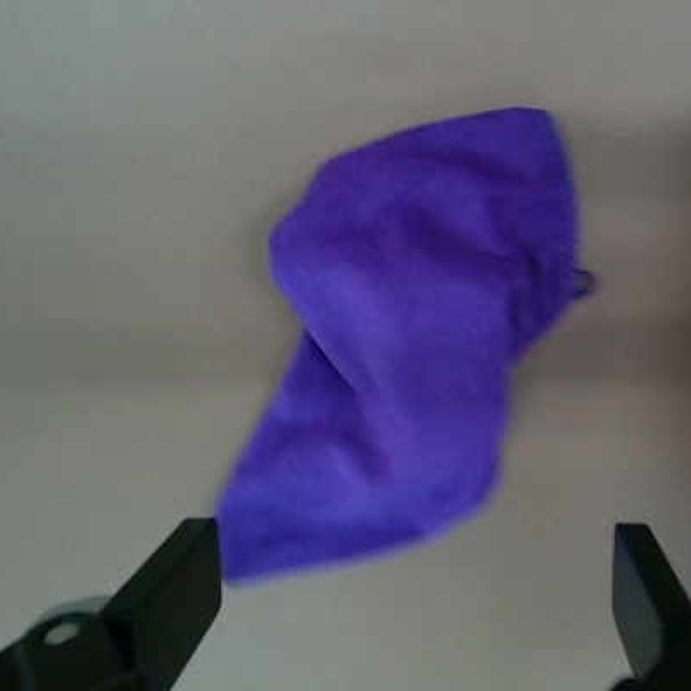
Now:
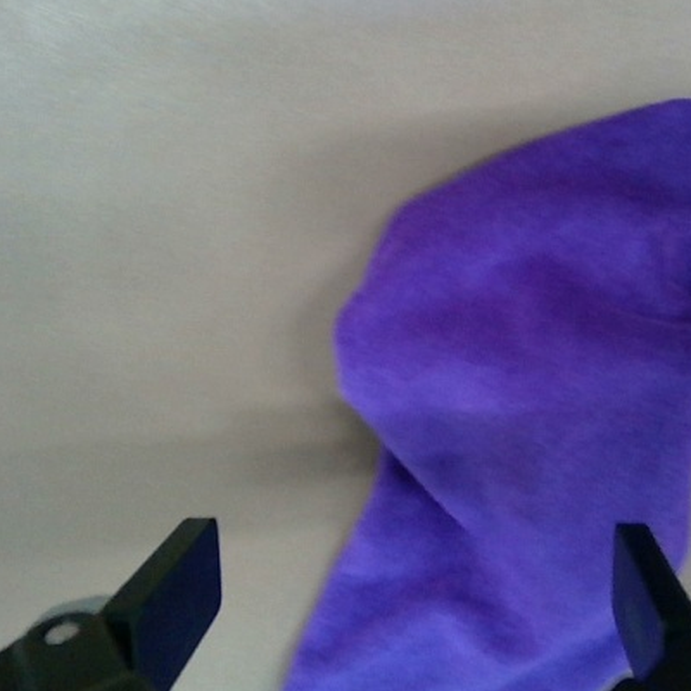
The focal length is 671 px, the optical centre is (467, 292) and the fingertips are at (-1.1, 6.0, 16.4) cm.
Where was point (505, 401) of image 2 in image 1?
[374, 296]
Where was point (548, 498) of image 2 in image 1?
[404, 369]
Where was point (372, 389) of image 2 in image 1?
[291, 280]
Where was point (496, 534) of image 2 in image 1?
[373, 395]
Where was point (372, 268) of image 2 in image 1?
[300, 199]
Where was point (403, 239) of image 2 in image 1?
[321, 182]
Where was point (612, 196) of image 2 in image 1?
[464, 168]
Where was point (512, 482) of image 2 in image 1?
[382, 357]
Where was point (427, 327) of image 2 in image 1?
[328, 241]
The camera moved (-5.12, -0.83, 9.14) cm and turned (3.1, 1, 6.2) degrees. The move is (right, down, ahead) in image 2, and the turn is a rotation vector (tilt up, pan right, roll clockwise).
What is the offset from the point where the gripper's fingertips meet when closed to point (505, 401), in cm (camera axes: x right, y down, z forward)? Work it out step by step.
In image 1: (374, 296)
Lens distortion: small
Corrected for the turn = (374, 296) rotated by (-3.1, -1, -6.2) degrees = (365, 343)
Shift in x = 365 - 505 = -140 px
Pixels from centre = 365 - 467 = -102 px
Depth = (focal length × move right - pixels from centre × move ahead) / shift = (671 × (-5.12) - (-102) × 9.14) / (-140) = (-3435.52 - (-932.28)) / (-140) = -2503.24 / (-140) = 17.9 cm
Right of the camera = (x - centre x) × depth / focal length = (505 - 467) × 17.9 / 671 = 1.0 cm
Down from the camera = (y - centre y) × depth / focal length = (401 - 292) × 17.9 / 671 = 2.9 cm
From the fingertips = (right, down, depth) - fingertips = (1.0, 2.9, 17.9) - (-1.1, 6.0, 16.4) = (2.1, -3.1, 1.5) cm
Between the fingers? no
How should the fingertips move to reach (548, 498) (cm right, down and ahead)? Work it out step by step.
In image 1: (404, 369)
Lens distortion: small
Corrected for the turn = (404, 369) rotated by (-3.1, -1, -6.2) degrees = (402, 413)
Shift in x = 402 - 548 = -146 px
Pixels from centre = 402 - 467 = -65 px
Depth = (focal length × move right - pixels from centre × move ahead) / shift = (671 × (-5.12) - (-65) × 9.14) / (-146) = (-3435.52 - (-594.1)) / (-146) = -2841.42 / (-146) = 19.5 cm
Right of the camera = (x - centre x) × depth / focal length = (548 - 467) × 19.5 / 671 = 2.4 cm
Down from the camera = (y - centre y) × depth / focal length = (498 - 292) × 19.5 / 671 = 6.0 cm
From the fingertips = (right, down, depth) - fingertips = (2.4, 6.0, 19.5) - (-1.1, 6.0, 16.4) = (3.5, 0.0, 3.1) cm
Between the fingers? no
